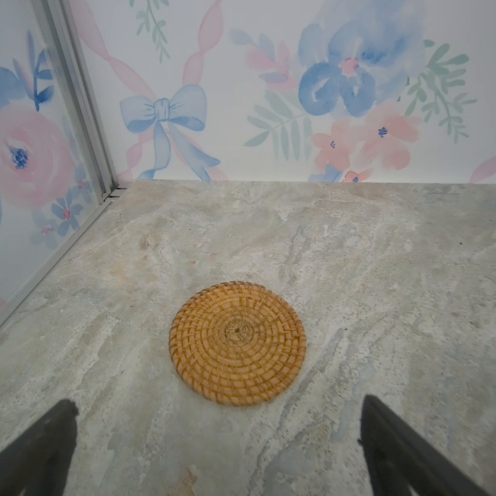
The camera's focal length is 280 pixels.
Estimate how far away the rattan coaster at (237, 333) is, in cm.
22.1
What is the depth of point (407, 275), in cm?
25.8
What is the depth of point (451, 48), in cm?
33.4
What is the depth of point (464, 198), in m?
0.35
